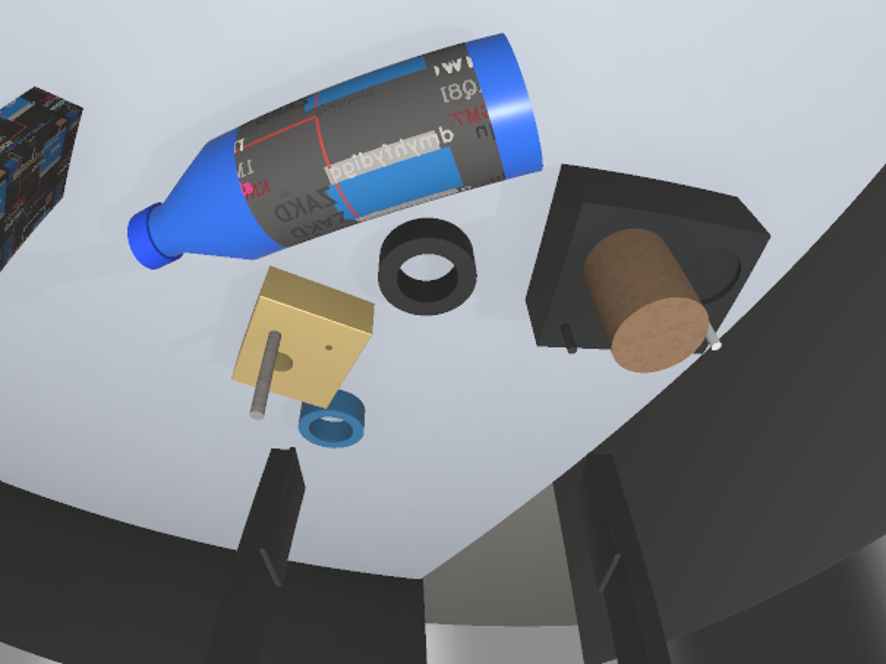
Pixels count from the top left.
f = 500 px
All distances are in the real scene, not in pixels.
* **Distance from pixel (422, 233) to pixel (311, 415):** 0.161 m
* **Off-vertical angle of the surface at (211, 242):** 64 deg
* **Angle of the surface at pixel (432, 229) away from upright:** 0 deg
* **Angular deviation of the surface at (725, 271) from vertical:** 89 deg
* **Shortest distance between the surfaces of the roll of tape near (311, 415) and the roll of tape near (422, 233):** 0.101 m
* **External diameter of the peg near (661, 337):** 0.045 m
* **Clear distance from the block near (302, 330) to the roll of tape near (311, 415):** 0.011 m
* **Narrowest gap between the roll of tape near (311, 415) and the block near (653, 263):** 0.140 m
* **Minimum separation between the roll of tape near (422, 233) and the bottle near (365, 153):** 0.029 m
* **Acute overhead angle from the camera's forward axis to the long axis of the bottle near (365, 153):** 76 deg
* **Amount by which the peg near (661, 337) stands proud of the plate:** 0.049 m
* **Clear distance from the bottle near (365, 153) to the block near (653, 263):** 0.024 m
